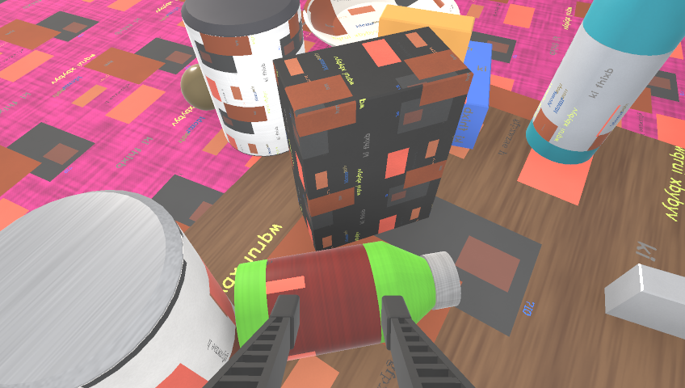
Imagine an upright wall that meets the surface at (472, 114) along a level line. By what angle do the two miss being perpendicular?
About 90°.

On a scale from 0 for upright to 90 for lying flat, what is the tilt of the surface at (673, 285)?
About 90°.

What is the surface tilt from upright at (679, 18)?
About 23°.

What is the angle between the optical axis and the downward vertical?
About 37°.

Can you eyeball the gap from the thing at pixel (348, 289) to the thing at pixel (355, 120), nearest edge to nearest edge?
About 16 mm.

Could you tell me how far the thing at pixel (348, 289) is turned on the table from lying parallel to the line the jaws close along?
About 10°.

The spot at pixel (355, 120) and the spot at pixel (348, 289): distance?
About 79 mm.

